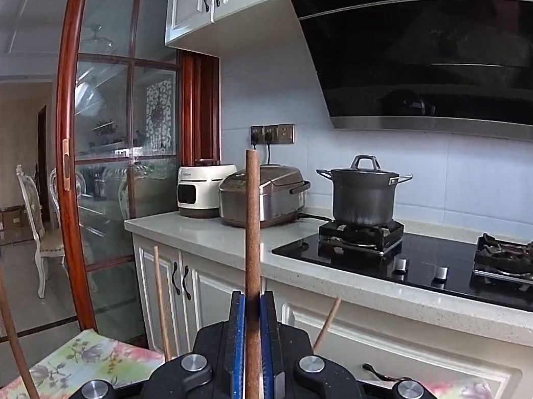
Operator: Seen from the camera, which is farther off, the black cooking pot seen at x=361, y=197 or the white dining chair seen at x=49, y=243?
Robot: Looking at the black cooking pot seen at x=361, y=197 and the white dining chair seen at x=49, y=243, the one further back is the white dining chair.
